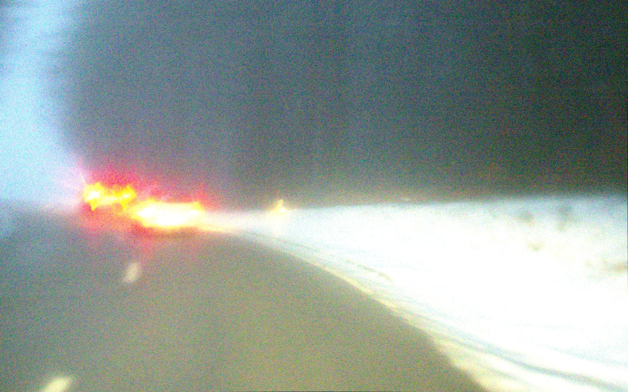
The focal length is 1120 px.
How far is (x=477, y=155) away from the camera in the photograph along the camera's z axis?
2846cm

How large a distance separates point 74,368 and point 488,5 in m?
19.0

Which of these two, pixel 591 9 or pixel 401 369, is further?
pixel 591 9

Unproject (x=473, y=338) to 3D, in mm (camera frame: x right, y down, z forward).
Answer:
(1511, 1360, 10477)

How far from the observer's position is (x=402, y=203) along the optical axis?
31461mm

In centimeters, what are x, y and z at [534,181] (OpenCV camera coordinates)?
(482, -24, 2430)

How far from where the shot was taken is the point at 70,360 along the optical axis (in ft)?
28.8

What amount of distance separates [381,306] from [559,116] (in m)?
11.5

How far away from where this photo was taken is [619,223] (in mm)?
15748

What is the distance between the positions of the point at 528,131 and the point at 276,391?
17759 millimetres

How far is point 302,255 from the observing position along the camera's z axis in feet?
74.6

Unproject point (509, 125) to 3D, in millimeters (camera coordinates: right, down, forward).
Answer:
(4662, -1566, 26458)

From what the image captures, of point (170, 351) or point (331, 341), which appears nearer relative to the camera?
point (170, 351)

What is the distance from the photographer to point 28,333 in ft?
34.2

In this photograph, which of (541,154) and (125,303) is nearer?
(125,303)

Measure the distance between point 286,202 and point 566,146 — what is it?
9.70 metres

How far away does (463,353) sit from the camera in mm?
9537

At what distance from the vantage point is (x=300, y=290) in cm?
1477

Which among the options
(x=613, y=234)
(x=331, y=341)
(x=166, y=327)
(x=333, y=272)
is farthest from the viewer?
(x=333, y=272)

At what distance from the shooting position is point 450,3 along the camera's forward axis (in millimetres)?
27630

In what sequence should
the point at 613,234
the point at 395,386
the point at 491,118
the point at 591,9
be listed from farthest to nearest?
1. the point at 491,118
2. the point at 591,9
3. the point at 613,234
4. the point at 395,386

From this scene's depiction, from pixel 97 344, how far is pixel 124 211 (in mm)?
35832

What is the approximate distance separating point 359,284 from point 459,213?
24.4ft
